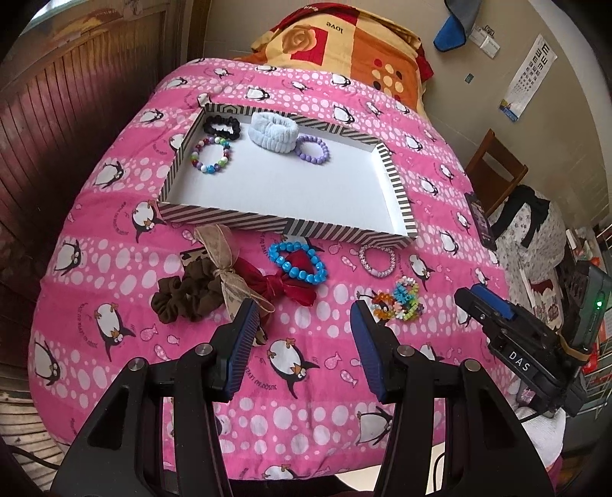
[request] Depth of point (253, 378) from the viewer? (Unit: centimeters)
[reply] It's 19.7cm away.
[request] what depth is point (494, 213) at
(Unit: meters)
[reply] About 1.116m.
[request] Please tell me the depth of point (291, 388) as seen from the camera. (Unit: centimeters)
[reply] Roughly 20.2cm from the viewpoint.
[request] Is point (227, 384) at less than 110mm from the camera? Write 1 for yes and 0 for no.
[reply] 1
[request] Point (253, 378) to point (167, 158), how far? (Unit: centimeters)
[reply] About 30.5cm apart.
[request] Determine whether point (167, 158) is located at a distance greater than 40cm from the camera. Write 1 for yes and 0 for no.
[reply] 0
